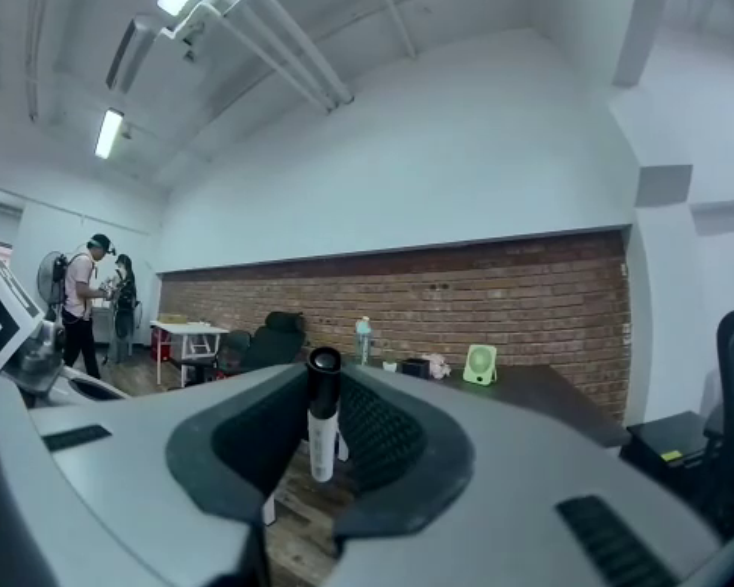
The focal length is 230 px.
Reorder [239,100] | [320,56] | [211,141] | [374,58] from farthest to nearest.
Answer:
[211,141] → [239,100] → [374,58] → [320,56]

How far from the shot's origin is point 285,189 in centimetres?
180.3

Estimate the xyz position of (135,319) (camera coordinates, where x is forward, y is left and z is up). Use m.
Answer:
(2.808, 3.932, -0.634)

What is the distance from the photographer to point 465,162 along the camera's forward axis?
120.4 cm

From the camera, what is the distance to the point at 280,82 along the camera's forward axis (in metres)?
1.569

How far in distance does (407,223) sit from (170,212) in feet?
14.401

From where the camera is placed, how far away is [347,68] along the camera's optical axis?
1508 mm

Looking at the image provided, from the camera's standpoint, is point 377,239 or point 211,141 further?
point 211,141

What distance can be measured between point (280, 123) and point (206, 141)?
1.312 meters

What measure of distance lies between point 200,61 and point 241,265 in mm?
2144

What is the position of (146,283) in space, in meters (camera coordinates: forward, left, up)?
(3.005, 3.931, 0.028)

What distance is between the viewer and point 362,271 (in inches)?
62.82

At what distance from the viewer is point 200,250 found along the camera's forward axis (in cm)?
238.2

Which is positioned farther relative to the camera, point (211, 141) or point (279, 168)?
point (211, 141)

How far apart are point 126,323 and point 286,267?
3.054m

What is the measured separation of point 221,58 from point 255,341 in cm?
266.6

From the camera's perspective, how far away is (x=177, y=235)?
279.2cm

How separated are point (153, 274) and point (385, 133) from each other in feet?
14.735

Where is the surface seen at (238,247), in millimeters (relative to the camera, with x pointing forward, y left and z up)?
(2020, 1279, 438)

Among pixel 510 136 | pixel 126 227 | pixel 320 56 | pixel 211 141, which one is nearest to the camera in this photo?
pixel 510 136

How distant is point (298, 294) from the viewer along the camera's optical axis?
181.4 cm

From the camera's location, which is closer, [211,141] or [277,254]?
[277,254]

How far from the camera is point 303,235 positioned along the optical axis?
1.667m
